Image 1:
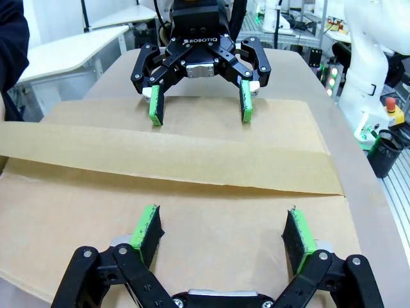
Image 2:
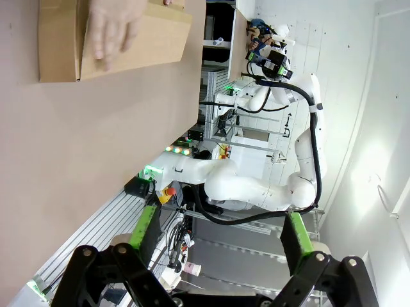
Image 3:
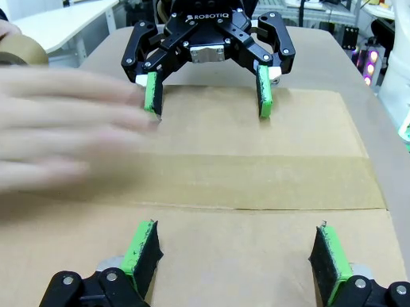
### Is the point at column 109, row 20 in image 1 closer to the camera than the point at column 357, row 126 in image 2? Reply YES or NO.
YES.

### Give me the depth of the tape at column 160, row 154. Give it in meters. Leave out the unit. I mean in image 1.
0.183

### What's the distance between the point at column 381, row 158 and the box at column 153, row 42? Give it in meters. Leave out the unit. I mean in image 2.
2.977

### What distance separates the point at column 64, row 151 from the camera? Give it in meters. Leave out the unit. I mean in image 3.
0.150

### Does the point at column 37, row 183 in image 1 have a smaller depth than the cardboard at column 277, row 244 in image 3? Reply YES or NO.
NO.

